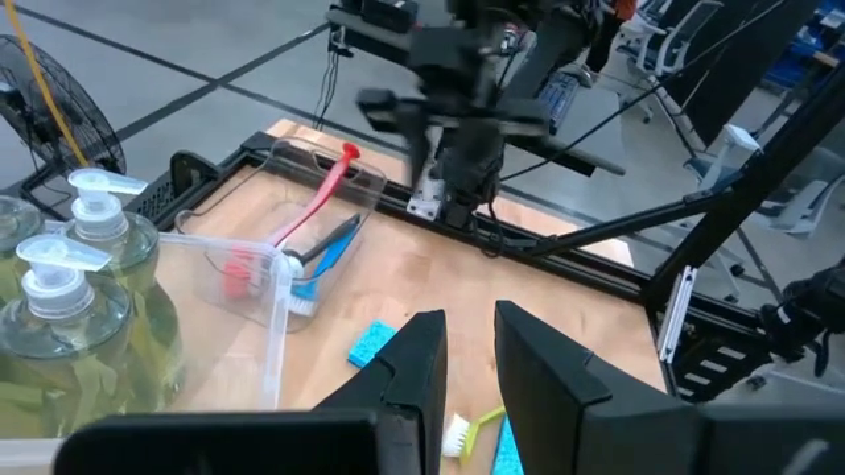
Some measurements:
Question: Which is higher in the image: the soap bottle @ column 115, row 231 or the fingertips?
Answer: The soap bottle @ column 115, row 231 is higher in the image.

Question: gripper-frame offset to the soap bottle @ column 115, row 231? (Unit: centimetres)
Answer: Move the gripper 21.5 cm to the left, 3.3 cm down and 16.6 cm forward.

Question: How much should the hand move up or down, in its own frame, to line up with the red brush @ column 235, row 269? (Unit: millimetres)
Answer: The up/down move of the end effector in its own frame that lines it up with the red brush @ column 235, row 269 is 108 mm down.

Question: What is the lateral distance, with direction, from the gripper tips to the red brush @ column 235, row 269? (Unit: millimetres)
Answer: Best guess: 193 mm to the left.

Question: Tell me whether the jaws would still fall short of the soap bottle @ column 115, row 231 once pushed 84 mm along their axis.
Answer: yes

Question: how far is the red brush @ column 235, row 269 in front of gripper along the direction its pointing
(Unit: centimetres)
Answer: Approx. 27.6 cm.

